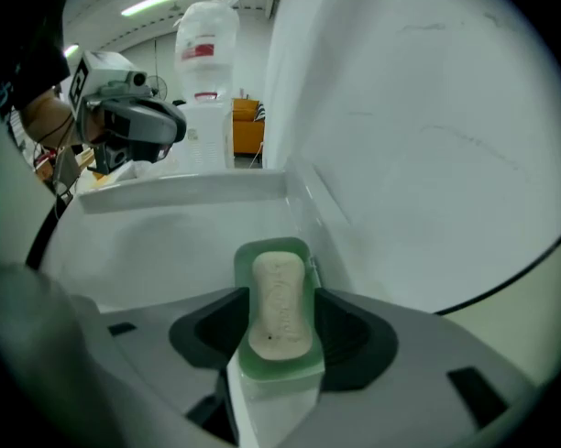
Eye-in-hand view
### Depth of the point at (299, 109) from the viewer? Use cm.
28.9 centimeters

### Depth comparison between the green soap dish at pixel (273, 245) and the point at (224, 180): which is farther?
the point at (224, 180)

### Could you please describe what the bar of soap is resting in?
The bar of soap is resting in a green soap dish.

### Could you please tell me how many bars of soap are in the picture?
One

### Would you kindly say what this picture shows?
A gripper's two dark-tipped fingers are positioned around a pale bar of soap in a green dish on a white surface, with a clear bottle and another gripper device in the background.

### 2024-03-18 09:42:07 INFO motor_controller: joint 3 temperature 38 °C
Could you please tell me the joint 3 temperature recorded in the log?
38 °C

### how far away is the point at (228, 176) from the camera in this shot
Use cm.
20.1 centimeters

